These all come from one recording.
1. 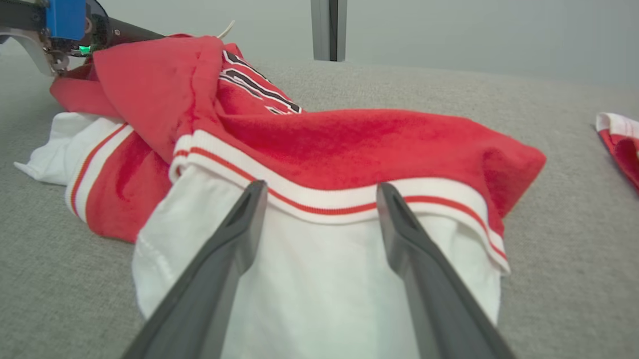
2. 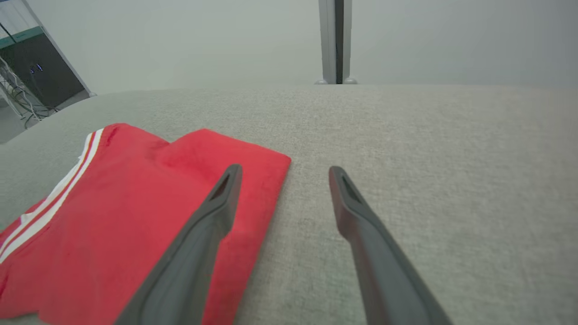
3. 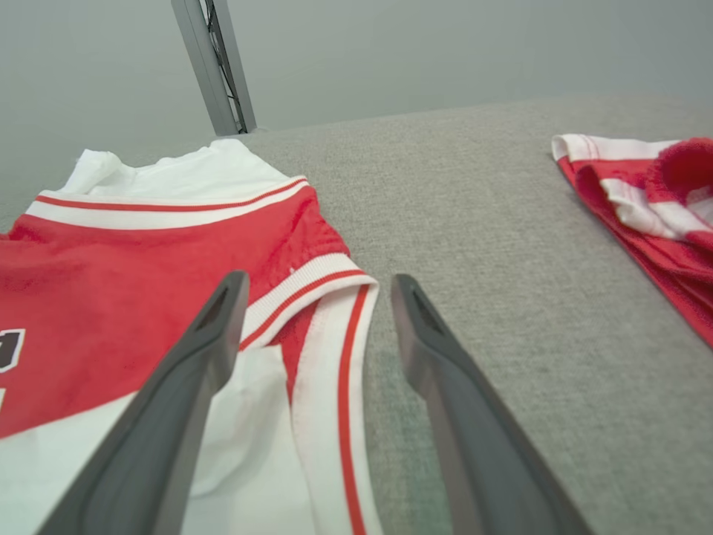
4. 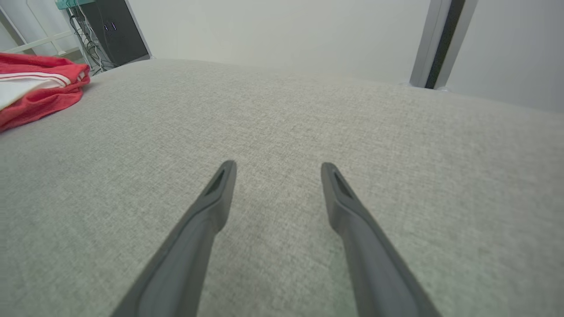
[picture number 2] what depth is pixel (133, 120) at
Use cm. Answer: Around 33.8 centimetres
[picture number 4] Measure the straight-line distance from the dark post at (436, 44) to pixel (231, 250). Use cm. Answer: Around 52.6 centimetres
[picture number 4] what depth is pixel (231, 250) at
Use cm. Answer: Around 10.9 centimetres
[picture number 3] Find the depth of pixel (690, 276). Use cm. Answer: Around 13.6 centimetres
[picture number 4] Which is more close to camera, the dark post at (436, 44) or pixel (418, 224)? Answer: Pixel (418, 224)
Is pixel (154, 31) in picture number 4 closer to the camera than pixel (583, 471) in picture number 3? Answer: No
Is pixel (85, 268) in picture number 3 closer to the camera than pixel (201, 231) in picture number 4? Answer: No
